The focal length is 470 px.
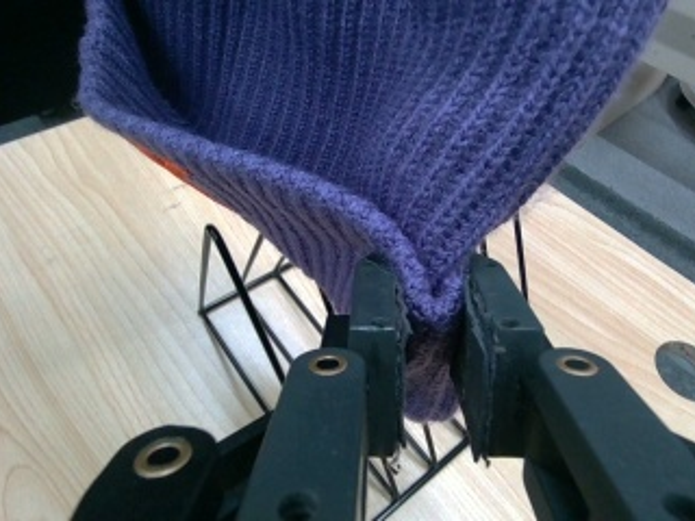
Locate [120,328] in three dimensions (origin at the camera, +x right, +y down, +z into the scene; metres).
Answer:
(-0.161, 0.049, 0.350)

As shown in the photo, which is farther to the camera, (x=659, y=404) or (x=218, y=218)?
(x=218, y=218)

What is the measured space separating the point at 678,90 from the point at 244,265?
75.16 inches

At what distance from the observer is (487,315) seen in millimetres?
78

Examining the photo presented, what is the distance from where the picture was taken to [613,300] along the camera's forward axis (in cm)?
37.0

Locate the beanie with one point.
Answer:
[361,111]

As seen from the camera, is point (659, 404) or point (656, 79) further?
point (656, 79)

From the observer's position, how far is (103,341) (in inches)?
13.57

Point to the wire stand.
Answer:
(255, 294)

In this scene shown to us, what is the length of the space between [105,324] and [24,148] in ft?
0.756

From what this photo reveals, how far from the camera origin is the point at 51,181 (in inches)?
17.45

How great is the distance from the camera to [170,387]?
0.324 metres

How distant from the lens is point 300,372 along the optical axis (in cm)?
6.7

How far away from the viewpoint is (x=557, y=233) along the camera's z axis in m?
0.415

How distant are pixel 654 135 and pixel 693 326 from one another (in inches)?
55.43

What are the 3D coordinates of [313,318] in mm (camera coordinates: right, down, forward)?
(-24, 43, 356)

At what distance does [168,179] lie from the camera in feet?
1.468

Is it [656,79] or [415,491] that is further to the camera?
[656,79]

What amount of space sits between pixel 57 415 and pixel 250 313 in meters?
0.133
